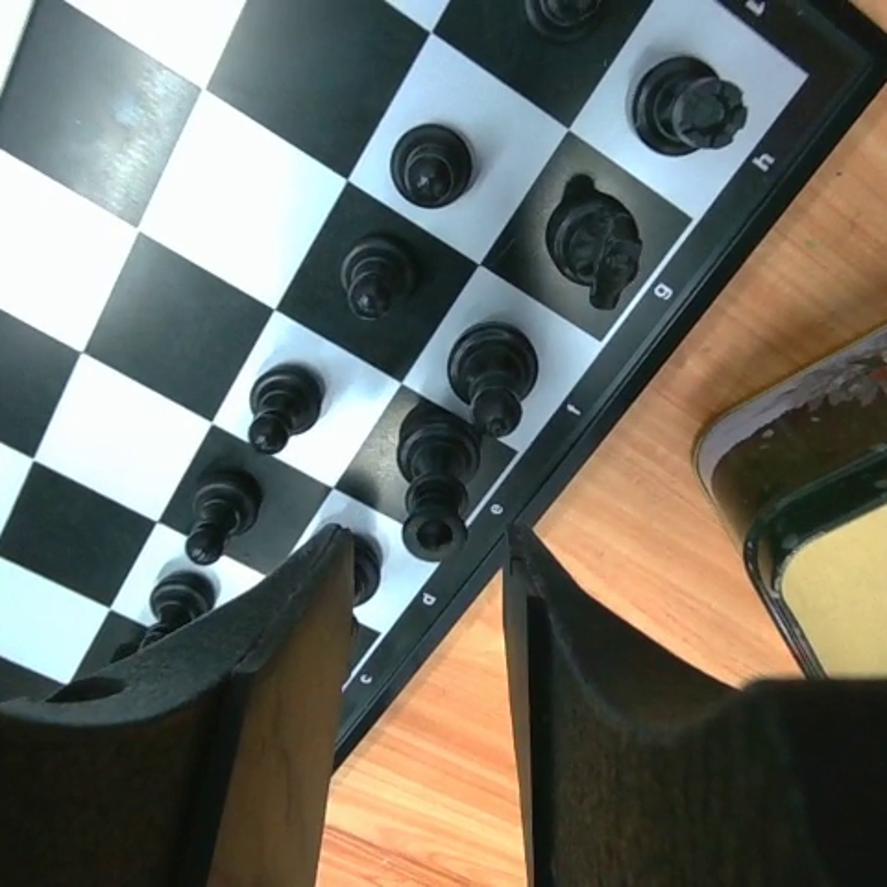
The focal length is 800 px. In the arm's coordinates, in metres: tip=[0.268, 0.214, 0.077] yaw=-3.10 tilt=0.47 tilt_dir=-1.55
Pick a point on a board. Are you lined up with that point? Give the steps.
Board: pixel (32, 202)
Going straight down, the gripper lands at: (430, 493)
Error right in the image: about -0.081 m
Error up in the image: about 0.057 m
Image right, in the arm's axes = (cos(yaw), sin(yaw)) = (cos(-3.10), sin(-3.10)) = (-0.999, -0.042)
Image up, in the arm's axes = (-sin(yaw), cos(yaw)) = (0.042, -0.999)
Move = error right * image right + error up * image up = -0.081 * (-0.999, -0.042) + 0.057 * (0.042, -0.999) = (0.083, -0.054) m
Target = tip + move = (0.268, 0.214) + (0.083, -0.054) = (0.351, 0.160) m
Length of the move = sqrt(0.083^2 + (-0.054)^2) = 0.099 m
Lined up (within 0.02 m)? 0.099 >= 0.02, so no
